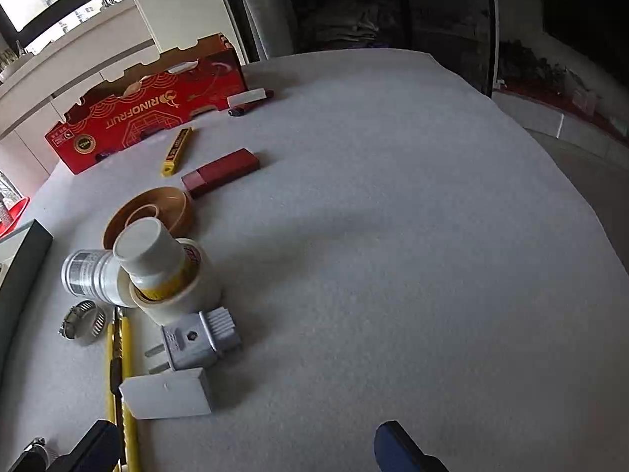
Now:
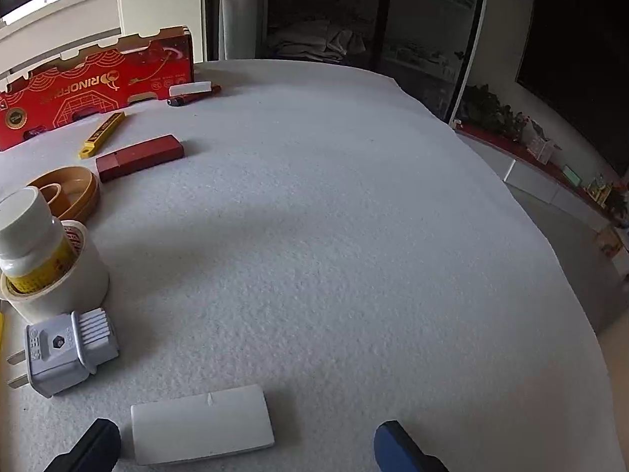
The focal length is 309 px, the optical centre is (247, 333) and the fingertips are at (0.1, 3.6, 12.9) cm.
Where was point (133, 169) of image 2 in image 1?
[217, 184]
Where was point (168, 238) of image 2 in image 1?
[265, 245]
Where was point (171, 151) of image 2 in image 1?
[250, 165]
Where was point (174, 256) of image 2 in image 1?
[272, 261]
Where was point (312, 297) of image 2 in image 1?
[394, 289]
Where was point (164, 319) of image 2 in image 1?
[273, 313]
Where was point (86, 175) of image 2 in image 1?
[178, 194]
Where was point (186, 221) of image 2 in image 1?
[275, 229]
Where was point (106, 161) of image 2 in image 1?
[191, 179]
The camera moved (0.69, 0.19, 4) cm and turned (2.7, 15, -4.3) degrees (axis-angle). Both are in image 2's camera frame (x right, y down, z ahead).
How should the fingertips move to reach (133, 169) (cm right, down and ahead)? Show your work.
Match in image 1: (217, 184)
Lens distortion: too large to triangulate
Depth ~ 19.7 cm
Right of the camera ~ -8.6 cm
Down from the camera ~ -12.4 cm
Offset = (right, down, depth) - fingertips = (-8.6, -12.4, 19.7) - (0.1, 3.6, 12.9) = (-8.7, -16.0, 6.8) cm
Would closing now pinch that exact spot? no
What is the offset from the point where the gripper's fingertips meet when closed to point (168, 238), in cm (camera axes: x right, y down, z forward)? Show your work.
Match in image 1: (265, 245)
Lens distortion: too large to triangulate
Depth ~ 16.2 cm
Right of the camera ~ -4.4 cm
Down from the camera ~ -5.3 cm
Offset = (right, down, depth) - fingertips = (-4.4, -5.3, 16.2) - (0.1, 3.6, 12.9) = (-4.5, -8.9, 3.3) cm
Would closing now pinch that exact spot? no
